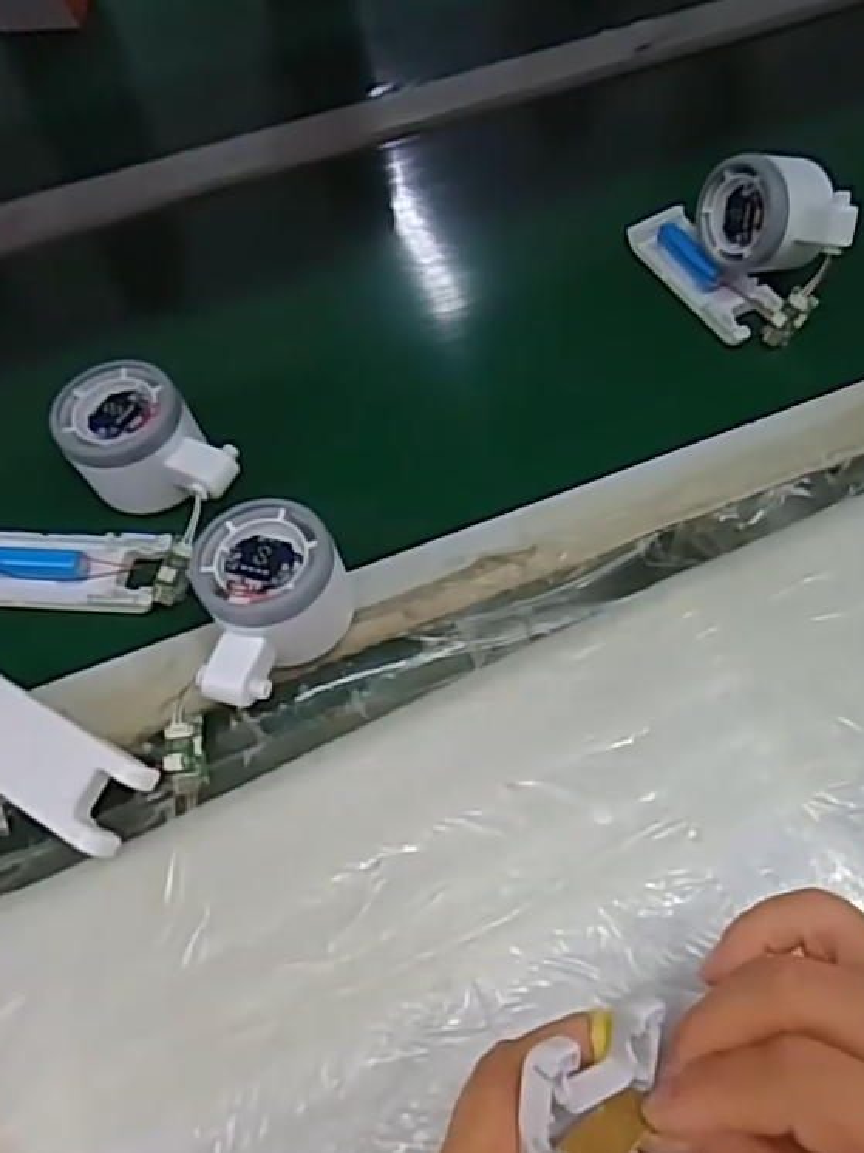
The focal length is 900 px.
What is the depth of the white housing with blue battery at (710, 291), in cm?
51.8
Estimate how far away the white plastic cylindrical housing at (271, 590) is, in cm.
39.2
